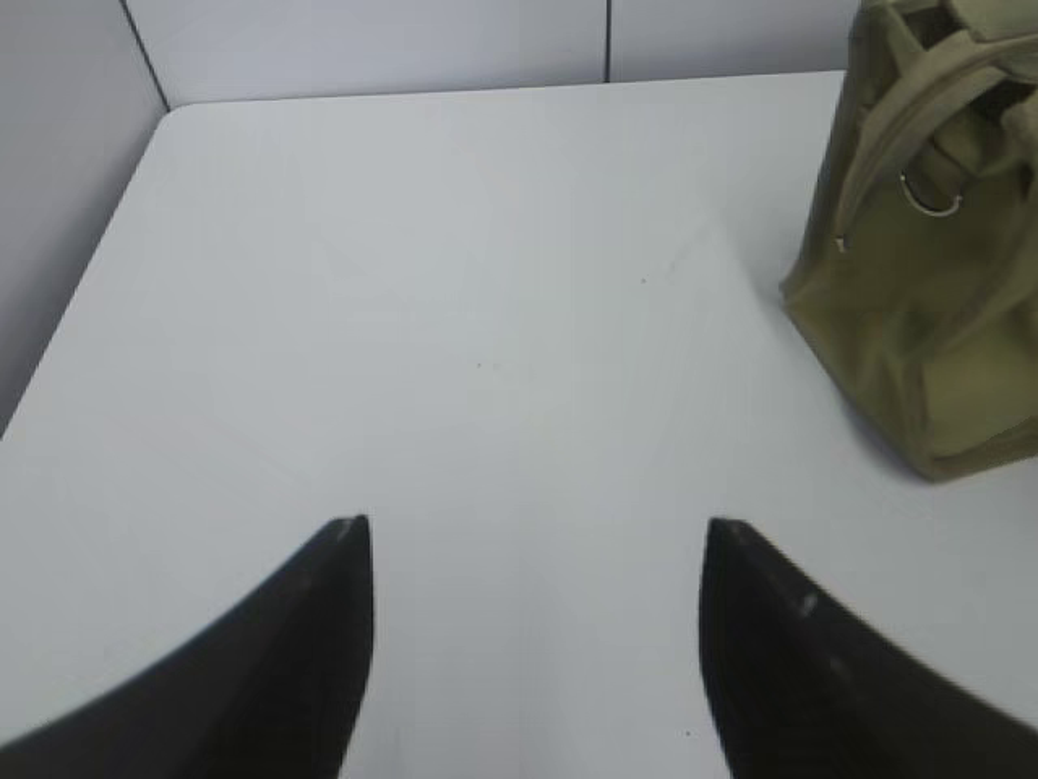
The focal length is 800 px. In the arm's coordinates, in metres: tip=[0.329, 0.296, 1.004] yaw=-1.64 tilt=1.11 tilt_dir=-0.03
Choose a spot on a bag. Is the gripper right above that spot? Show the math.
Bag: at (910, 288)
Going straight down, the gripper lands: below the picture
Offset right in the picture ≈ 0.178 m
Offset up in the picture ≈ 0.243 m
Picture right, in the arm's axes = (cos(yaw), sin(yaw)) = (cos(-1.64), sin(-1.64)) = (-0.069, -0.998)
Picture up, in the arm's axes = (-sin(yaw), cos(yaw)) = (0.998, -0.069)
Move = offset right · picture right + offset up · picture up = 0.178 · (-0.069, -0.998) + 0.243 · (0.998, -0.069) = (0.230, -0.194) m
Goal = tip + move = (0.329, 0.296) + (0.230, -0.194) = (0.559, 0.102) m
Length of the move = √(0.230² + (-0.194)²) = 0.301 m
Lined up (within 0.02 m)? 0.301 ≥ 0.02, so no
